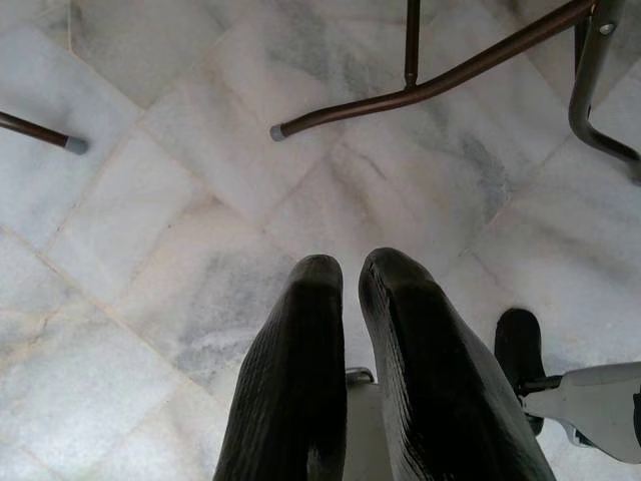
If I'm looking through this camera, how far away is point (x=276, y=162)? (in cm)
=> 69.6 cm
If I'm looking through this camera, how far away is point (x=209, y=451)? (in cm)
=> 64.6 cm
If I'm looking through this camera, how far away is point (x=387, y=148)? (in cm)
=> 70.4 cm
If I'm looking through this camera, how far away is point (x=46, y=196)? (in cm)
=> 68.0 cm
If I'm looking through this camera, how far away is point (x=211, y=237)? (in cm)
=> 67.9 cm
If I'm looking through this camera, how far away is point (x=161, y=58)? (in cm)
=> 71.7 cm
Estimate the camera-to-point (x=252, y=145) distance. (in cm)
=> 69.9 cm
